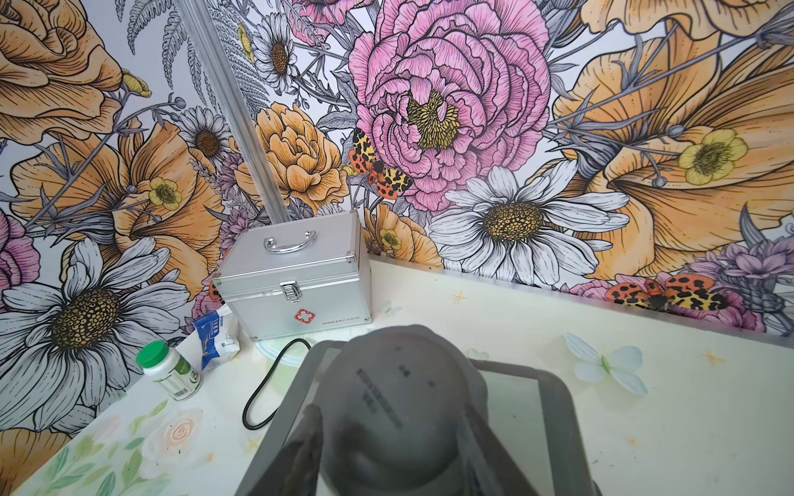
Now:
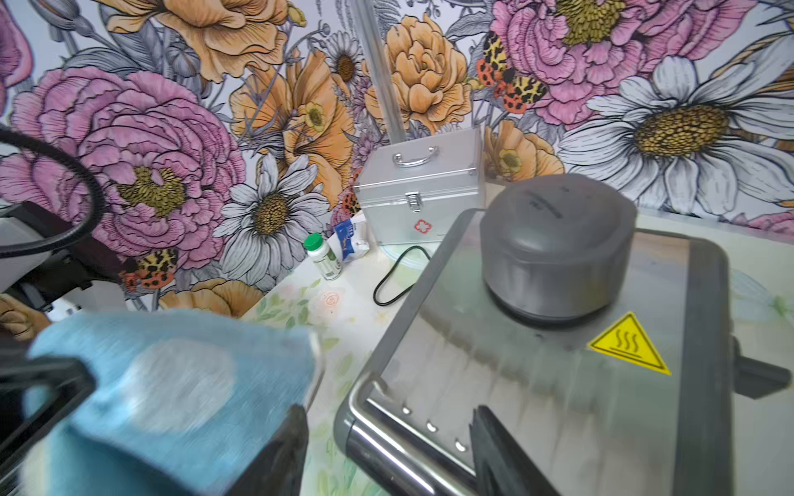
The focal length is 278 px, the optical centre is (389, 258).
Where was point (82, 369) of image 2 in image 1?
out of view
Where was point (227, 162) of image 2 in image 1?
[3, 255]
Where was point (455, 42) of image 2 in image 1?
[327, 133]
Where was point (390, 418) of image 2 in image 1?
out of view
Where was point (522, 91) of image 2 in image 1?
[392, 180]
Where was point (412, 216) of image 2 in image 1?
[290, 307]
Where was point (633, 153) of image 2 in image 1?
[485, 237]
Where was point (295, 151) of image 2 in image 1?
[133, 234]
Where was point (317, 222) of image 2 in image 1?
[171, 317]
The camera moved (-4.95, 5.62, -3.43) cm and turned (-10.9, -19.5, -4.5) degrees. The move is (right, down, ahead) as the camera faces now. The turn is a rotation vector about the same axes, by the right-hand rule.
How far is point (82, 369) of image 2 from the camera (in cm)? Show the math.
Same point in image 1: out of view, so can't triangulate
Depth by eye ≈ 12.8 cm
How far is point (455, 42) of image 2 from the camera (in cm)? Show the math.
Same point in image 1: (327, 133)
Lens distortion: small, but non-square pixels can throw off triangulation
Depth by eye ≈ 59.0 cm
